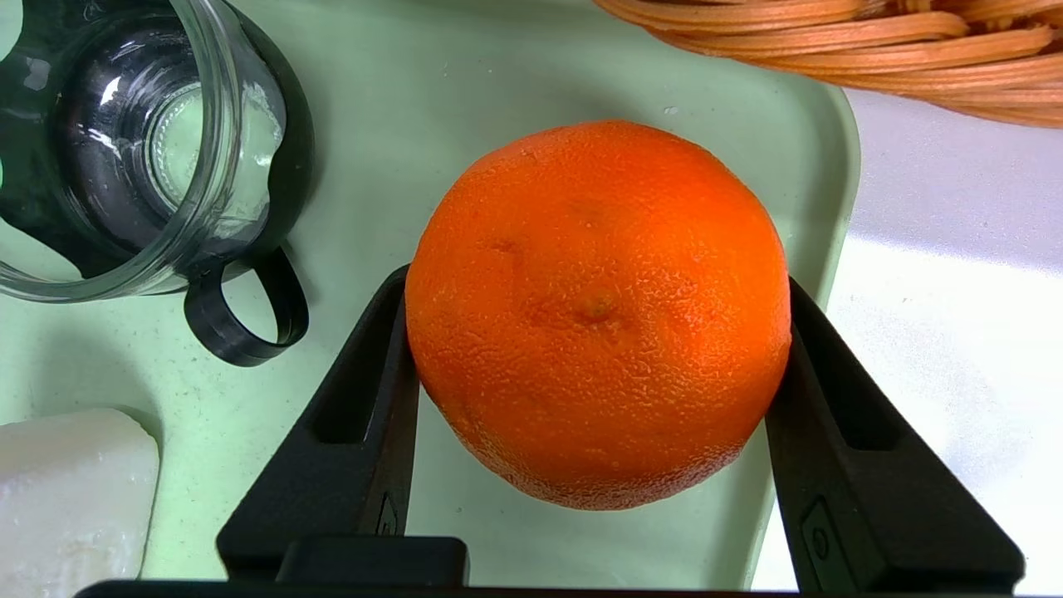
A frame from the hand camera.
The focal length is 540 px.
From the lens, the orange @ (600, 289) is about 84 mm away.
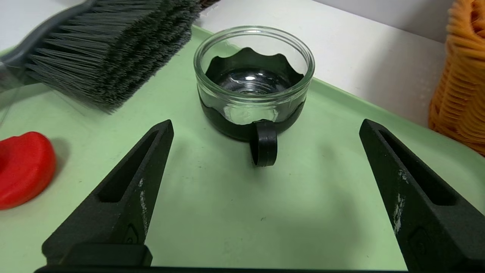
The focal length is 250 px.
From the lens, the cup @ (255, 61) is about 193 mm away.
